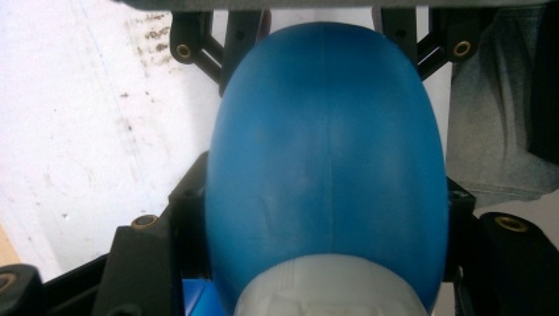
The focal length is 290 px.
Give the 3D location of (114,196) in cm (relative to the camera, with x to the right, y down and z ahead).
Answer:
(-18.1, 4.2, 31.1)

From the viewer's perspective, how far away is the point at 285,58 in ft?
0.228

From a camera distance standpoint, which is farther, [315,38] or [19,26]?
[19,26]

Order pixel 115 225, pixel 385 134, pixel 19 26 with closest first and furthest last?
pixel 385 134
pixel 19 26
pixel 115 225

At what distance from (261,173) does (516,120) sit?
386 millimetres

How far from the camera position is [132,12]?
24.1 centimetres

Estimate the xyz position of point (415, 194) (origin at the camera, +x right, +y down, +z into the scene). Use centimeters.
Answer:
(3.0, 0.8, 6.4)

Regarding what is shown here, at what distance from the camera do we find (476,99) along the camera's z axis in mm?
358

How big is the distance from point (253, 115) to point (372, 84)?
28 mm

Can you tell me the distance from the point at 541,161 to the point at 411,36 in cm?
36.4

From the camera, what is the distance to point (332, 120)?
64mm

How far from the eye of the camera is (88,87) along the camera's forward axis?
0.884 ft

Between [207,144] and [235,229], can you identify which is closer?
[235,229]

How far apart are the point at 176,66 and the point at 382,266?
0.246m

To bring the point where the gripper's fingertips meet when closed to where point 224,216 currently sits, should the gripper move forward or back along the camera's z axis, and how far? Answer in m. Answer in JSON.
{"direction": "back", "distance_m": 0.044}

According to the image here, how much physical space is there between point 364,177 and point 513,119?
1.221 ft

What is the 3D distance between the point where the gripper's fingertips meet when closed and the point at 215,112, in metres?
0.173

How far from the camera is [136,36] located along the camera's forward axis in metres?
0.248

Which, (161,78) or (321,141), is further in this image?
(161,78)

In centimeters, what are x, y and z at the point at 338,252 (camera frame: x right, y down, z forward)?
(1.3, 2.1, 6.3)

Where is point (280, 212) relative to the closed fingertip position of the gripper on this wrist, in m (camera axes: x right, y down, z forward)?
(-0.010, 0.005, -0.049)

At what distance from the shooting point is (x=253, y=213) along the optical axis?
6.6 cm

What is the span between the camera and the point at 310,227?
2.50 inches

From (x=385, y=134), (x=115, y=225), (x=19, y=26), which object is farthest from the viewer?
(x=115, y=225)

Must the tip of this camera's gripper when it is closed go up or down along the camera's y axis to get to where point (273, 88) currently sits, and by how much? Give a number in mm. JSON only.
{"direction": "up", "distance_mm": 24}

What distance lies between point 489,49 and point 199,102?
1.186ft

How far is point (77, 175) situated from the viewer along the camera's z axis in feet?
1.008
